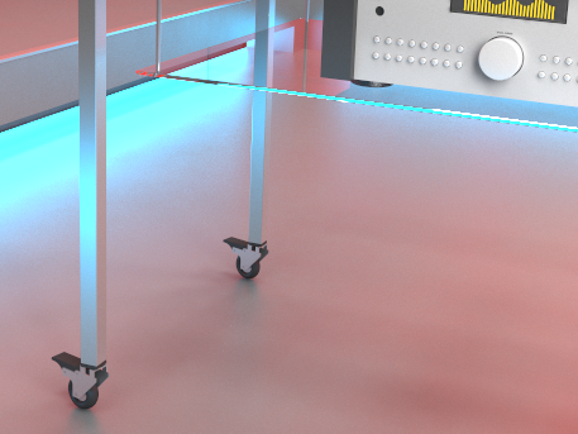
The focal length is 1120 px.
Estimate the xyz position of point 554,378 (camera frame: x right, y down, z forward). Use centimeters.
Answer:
(40, 24, 170)

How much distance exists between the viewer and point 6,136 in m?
2.91

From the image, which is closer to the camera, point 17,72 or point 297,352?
point 297,352

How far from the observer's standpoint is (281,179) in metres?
2.63

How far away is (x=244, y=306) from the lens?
75.7 inches

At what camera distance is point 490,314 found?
1.92m

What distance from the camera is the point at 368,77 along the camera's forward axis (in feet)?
4.31

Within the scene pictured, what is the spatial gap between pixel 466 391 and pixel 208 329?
0.44m

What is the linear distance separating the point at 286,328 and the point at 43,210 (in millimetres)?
745

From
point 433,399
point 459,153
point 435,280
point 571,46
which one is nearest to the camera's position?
point 571,46

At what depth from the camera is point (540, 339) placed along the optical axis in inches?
72.0

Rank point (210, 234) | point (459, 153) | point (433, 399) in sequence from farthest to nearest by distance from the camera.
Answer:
point (459, 153)
point (210, 234)
point (433, 399)

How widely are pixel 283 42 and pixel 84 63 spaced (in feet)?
1.10

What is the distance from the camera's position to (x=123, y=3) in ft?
11.4

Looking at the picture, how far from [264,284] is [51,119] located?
128 cm

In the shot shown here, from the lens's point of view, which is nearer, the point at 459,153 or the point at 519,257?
the point at 519,257

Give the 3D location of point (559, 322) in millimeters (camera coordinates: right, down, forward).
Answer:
(460, 179, 1897)

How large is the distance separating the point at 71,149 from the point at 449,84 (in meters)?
1.69

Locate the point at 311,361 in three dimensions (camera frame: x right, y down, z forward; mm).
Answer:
(36, 218, 1735)

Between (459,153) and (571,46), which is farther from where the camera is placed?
(459,153)

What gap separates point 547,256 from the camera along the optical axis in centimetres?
220

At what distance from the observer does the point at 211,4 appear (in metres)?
3.55
